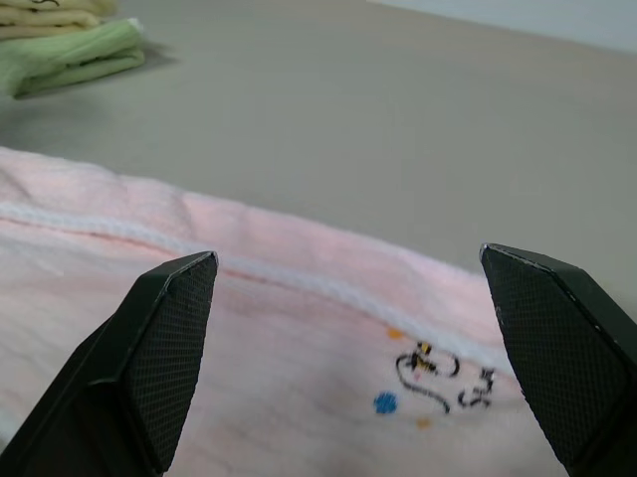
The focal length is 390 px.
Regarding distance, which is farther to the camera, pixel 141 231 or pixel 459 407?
pixel 141 231

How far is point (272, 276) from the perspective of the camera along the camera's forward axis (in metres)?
0.22

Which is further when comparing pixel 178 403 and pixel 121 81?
pixel 121 81

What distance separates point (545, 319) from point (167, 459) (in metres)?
0.07

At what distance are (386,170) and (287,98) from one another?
0.516 feet

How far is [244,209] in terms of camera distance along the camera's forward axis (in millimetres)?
260

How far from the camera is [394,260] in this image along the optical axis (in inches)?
8.77

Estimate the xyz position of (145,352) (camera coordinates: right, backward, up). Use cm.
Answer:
(-2.7, -6.3, -1.9)

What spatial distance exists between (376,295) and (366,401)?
0.05m

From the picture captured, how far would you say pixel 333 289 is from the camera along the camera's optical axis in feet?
0.69

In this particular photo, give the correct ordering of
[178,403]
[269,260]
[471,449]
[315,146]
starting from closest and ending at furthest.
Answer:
[178,403] → [471,449] → [269,260] → [315,146]

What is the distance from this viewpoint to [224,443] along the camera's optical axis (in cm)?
15.6

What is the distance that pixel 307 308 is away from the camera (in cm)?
20.5

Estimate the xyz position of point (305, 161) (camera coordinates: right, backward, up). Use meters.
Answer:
(-0.008, -0.311, 0.059)

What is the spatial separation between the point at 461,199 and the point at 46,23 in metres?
0.47

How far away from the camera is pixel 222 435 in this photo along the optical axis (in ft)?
0.52

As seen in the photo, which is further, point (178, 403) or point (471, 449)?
point (471, 449)

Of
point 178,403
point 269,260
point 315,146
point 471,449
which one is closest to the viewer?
point 178,403

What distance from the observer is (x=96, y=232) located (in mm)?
243

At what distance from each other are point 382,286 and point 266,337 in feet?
0.21

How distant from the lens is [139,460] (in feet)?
0.21

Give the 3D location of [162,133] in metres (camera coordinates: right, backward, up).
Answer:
(-0.135, -0.349, 0.091)

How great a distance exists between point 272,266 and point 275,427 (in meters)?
0.09
